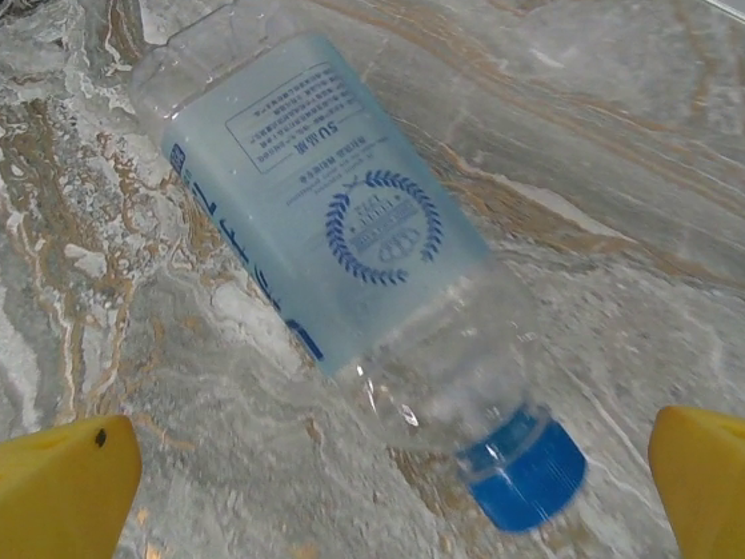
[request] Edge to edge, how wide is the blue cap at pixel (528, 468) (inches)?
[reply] Approx. 1.2 inches
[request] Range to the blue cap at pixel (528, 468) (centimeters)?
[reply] Approx. 13.5 centimeters
